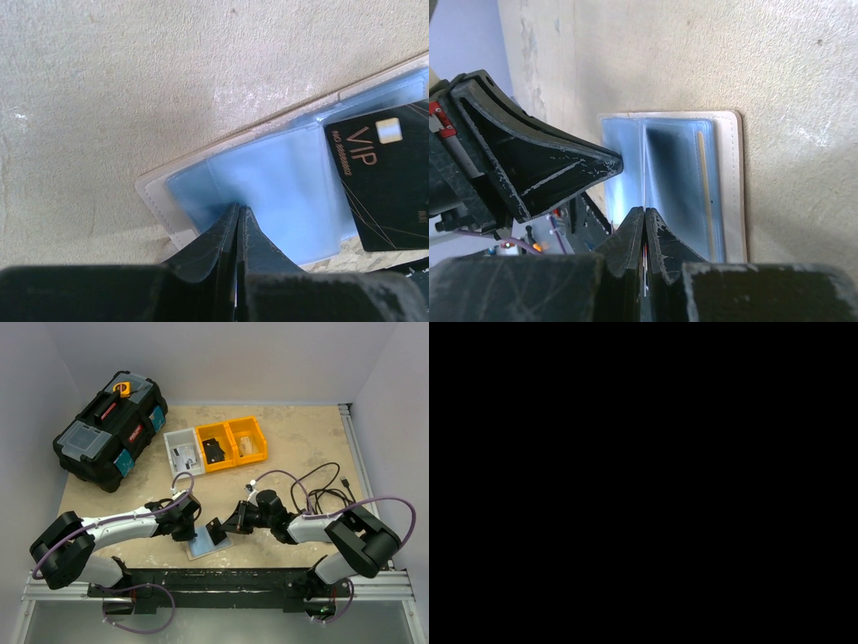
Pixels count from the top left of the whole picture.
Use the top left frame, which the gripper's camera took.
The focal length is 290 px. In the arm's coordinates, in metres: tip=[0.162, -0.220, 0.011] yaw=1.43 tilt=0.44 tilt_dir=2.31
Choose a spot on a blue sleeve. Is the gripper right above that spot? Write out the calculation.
Blue sleeve: pixel (267, 174)
Where the gripper would land: (236, 205)
Gap right in the image: about 0.014 m
Gap up in the image: about 0.020 m
Image right, in the arm's axes = (cos(yaw), sin(yaw)) = (cos(1.43), sin(1.43)) = (0.140, 0.990)
Image up, in the arm's axes = (-sin(yaw), cos(yaw)) = (-0.990, 0.140)
Move = gap right * image right + gap up * image up = 0.014 * (0.140, 0.990) + 0.020 * (-0.990, 0.140) = (-0.018, 0.017) m
Goal = tip + move = (0.162, -0.220) + (-0.018, 0.017) = (0.144, -0.203) m
Length of the move = sqrt((-0.018)^2 + 0.017^2) = 0.025 m
Lined up (within 0.02 m)? 0.025 >= 0.02, so no
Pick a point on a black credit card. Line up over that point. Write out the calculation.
Black credit card: pixel (402, 177)
Where the gripper would land: (236, 205)
Gap right in the image: about 0.071 m
Gap up in the image: about 0.023 m
Image right, in the arm's axes = (cos(yaw), sin(yaw)) = (cos(1.43), sin(1.43)) = (0.140, 0.990)
Image up, in the arm's axes = (-sin(yaw), cos(yaw)) = (-0.990, 0.140)
Move = gap right * image right + gap up * image up = 0.071 * (0.140, 0.990) + 0.023 * (-0.990, 0.140) = (-0.013, 0.074) m
Goal = tip + move = (0.162, -0.220) + (-0.013, 0.074) = (0.149, -0.146) m
Length of the move = sqrt((-0.013)^2 + 0.074^2) = 0.075 m
Lined up to begin with (within 0.02 m)? 0.075 >= 0.02, so no
